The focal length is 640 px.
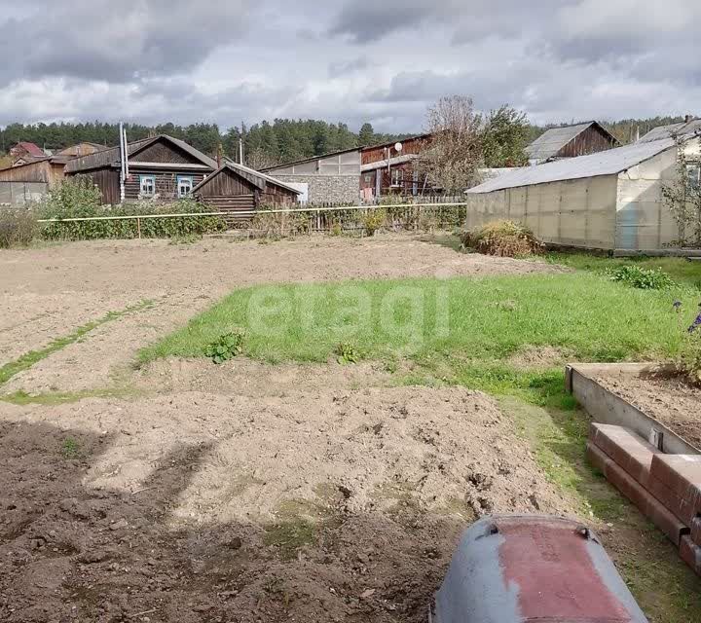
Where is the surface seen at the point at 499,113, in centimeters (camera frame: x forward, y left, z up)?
(4025, -947, 1255)

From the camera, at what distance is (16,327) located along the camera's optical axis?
934cm

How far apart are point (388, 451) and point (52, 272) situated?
45.1 feet

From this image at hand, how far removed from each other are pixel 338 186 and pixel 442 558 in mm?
44536

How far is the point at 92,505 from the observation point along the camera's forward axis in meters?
3.79

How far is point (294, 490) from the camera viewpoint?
160 inches

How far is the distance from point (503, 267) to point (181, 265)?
846 centimetres

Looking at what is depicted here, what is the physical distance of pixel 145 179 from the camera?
42.8 meters

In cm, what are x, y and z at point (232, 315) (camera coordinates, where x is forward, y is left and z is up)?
(877, 163, -6)

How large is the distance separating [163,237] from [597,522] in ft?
84.2

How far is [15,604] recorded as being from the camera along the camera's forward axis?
9.49 ft

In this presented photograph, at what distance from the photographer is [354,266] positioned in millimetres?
14898

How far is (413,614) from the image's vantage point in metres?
2.89

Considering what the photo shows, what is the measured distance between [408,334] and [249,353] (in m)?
1.93

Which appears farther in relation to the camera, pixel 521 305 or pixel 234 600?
pixel 521 305

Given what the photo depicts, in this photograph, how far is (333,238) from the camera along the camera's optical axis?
84.1 feet

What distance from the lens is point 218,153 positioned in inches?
1591

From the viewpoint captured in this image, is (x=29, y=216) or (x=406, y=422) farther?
(x=29, y=216)

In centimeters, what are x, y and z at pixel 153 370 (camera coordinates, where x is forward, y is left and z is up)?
(693, 215, -64)

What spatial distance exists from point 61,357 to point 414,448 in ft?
15.8

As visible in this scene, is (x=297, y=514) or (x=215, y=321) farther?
(x=215, y=321)

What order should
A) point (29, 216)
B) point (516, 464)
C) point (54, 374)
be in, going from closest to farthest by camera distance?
point (516, 464) < point (54, 374) < point (29, 216)

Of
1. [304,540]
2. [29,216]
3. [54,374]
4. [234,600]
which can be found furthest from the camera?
[29,216]
